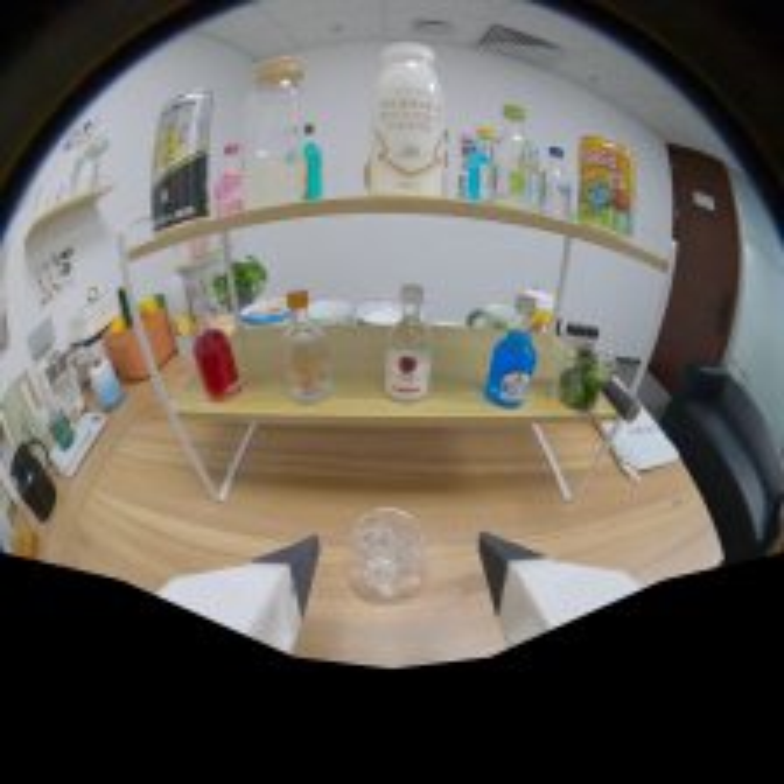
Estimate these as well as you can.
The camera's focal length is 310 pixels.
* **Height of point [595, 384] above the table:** 19.6cm.
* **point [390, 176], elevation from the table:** 34.6cm.
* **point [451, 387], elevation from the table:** 15.9cm.
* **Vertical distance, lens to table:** 32.4cm.
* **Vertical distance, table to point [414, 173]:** 34.8cm.
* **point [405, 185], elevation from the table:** 33.9cm.
